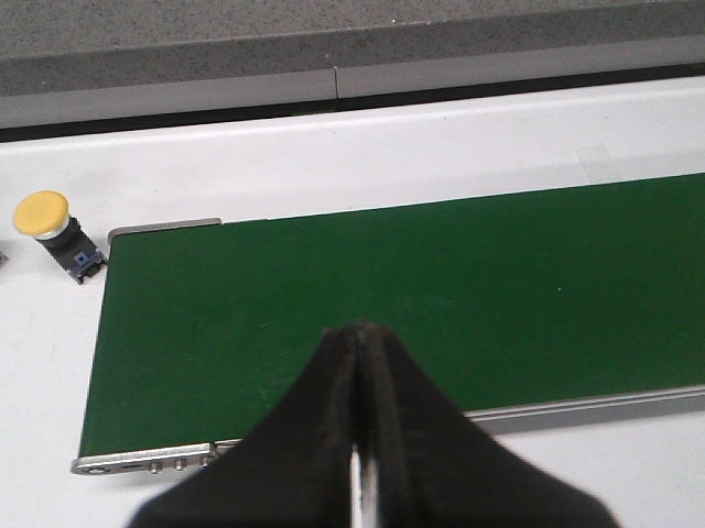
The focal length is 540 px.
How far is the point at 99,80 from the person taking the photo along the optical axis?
1.539ft

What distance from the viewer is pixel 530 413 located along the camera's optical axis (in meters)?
0.314

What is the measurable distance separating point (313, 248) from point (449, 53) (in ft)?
0.765

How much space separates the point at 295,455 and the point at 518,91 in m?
0.532

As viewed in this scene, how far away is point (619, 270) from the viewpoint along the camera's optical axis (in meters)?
0.354

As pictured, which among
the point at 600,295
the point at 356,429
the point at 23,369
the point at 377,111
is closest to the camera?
the point at 356,429

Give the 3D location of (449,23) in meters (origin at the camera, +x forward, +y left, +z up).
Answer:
(0.455, -0.081, 0.181)

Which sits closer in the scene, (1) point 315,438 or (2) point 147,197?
(1) point 315,438

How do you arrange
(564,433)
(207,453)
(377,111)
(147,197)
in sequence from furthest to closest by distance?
(377,111), (147,197), (564,433), (207,453)

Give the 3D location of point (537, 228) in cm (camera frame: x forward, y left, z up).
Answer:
(37.4, -12.6, 0.8)

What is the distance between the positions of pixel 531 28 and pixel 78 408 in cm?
46.7

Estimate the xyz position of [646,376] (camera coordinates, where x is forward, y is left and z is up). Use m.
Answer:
(0.316, -0.170, -0.080)

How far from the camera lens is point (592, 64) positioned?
52.5 centimetres

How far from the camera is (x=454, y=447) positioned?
6.9cm

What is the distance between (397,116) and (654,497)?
0.370 metres

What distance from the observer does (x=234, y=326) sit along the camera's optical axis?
1.129ft

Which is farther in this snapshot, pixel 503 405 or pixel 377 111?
pixel 377 111

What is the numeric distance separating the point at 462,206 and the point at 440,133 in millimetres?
151

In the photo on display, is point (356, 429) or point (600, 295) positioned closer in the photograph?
point (356, 429)

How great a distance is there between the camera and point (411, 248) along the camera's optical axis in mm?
369

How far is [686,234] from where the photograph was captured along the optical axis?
366mm

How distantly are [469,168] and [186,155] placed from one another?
263mm

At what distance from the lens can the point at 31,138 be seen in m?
0.525
